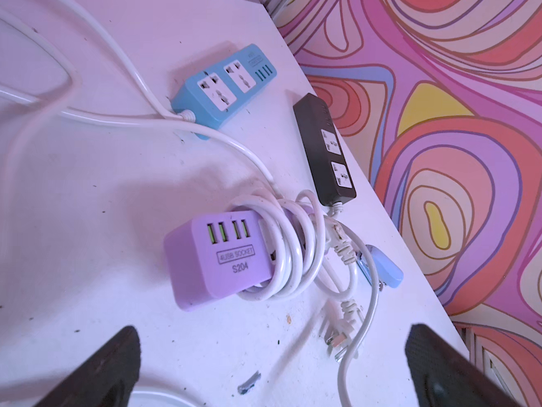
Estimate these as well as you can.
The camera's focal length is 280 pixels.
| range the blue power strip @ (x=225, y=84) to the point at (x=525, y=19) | 41.9 centimeters |
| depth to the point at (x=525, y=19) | 36.0 centimeters |
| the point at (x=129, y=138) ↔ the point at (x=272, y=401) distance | 22.8 centimeters |
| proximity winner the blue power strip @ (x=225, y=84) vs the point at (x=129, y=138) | the point at (x=129, y=138) |
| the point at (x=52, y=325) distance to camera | 15.7 centimeters |
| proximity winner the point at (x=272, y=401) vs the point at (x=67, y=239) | the point at (x=67, y=239) |
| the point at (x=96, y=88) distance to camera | 22.3 centimeters |
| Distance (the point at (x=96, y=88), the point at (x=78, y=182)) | 8.3 centimeters |
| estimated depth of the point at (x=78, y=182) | 19.0 centimeters |
